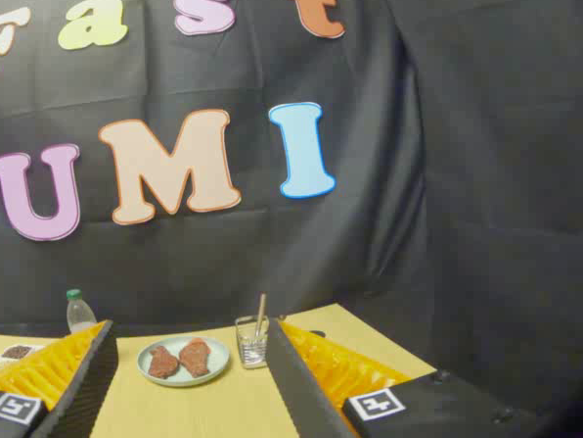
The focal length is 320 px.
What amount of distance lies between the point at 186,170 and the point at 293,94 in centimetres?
42.7

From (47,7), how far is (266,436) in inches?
57.96

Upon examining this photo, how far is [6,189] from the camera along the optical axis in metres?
0.653

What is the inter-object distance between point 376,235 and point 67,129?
101.5 cm

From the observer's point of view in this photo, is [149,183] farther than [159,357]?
Yes

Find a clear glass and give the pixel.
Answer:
(251, 342)

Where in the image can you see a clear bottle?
(79,313)

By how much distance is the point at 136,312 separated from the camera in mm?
826

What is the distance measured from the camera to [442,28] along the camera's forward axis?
32.45 inches

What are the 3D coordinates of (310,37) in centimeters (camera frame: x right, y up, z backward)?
(10.8, 68.8, -93.0)

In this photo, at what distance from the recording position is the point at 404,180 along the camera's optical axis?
1019 mm

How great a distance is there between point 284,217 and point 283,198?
6.2 cm

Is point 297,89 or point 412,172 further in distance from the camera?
point 412,172

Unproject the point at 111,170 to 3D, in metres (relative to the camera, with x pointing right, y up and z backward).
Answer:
(-0.487, 0.150, -0.766)

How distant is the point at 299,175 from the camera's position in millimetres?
946

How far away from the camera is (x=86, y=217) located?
0.753 m

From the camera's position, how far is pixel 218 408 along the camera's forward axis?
483 millimetres

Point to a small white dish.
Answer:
[15,353]

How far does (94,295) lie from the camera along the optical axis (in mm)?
778
